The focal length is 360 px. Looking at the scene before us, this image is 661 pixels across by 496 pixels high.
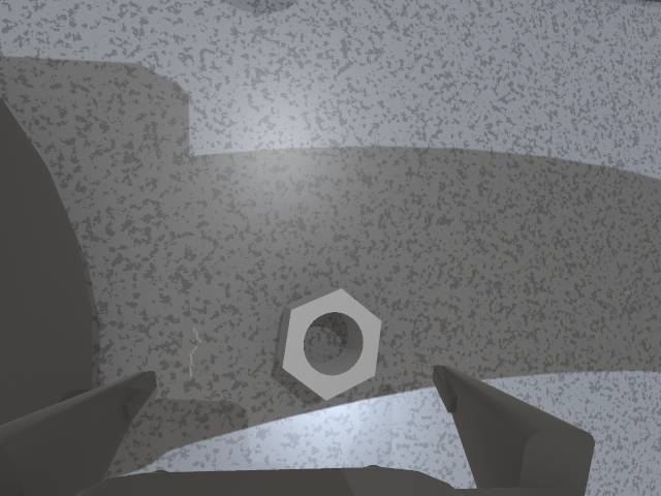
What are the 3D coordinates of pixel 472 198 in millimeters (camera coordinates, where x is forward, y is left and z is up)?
(157, -63, 22)

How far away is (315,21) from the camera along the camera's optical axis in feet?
0.472

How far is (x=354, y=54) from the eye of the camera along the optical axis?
0.147 m

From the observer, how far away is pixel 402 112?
0.151m

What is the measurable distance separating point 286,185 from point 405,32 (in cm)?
8.7

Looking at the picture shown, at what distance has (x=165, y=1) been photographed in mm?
129

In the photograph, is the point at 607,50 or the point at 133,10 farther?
the point at 607,50

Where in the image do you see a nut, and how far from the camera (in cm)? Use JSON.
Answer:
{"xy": [349, 359], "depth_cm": 12.7}

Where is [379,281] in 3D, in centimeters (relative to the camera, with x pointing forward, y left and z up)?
(14.3, -2.0, -1.4)

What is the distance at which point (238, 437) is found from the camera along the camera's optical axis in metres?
0.125

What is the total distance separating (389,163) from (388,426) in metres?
0.105

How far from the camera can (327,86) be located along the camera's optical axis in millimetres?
143

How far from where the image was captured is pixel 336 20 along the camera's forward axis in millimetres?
146

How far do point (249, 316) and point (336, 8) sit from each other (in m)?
0.129

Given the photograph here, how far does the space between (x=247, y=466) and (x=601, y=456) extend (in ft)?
0.531

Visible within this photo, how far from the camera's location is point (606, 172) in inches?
7.06

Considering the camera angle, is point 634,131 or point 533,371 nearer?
point 533,371
